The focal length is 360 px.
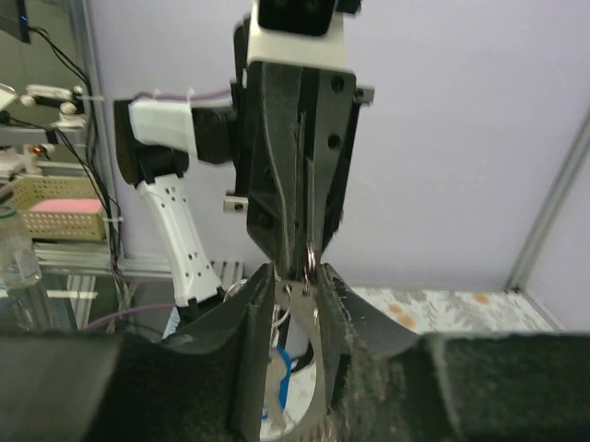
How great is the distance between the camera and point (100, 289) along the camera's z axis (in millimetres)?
770

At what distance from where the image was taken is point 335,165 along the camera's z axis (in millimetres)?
190

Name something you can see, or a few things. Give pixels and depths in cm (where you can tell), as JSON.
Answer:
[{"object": "flat silvery key", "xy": [309, 308], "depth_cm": 16.1}, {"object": "keyring", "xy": [310, 253]}, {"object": "blue tag", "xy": [288, 366]}]

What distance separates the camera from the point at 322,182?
0.603 ft

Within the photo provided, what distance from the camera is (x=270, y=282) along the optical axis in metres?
0.125

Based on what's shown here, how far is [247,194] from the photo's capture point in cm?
23.6

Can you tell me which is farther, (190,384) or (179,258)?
(179,258)

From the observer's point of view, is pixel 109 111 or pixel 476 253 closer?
pixel 109 111

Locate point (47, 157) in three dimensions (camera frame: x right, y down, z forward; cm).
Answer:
(-85.1, -22.9, 121.1)

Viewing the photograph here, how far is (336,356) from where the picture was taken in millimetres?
84

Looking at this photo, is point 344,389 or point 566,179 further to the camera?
point 566,179

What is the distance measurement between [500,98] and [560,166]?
23.7 centimetres

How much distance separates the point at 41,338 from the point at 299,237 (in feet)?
0.449

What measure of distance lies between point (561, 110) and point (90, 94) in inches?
37.71

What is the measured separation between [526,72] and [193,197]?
74.4 cm

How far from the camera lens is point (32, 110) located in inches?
65.82

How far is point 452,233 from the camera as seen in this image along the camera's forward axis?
2.924ft

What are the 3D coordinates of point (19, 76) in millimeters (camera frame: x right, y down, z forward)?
(-1588, -847, 2035)
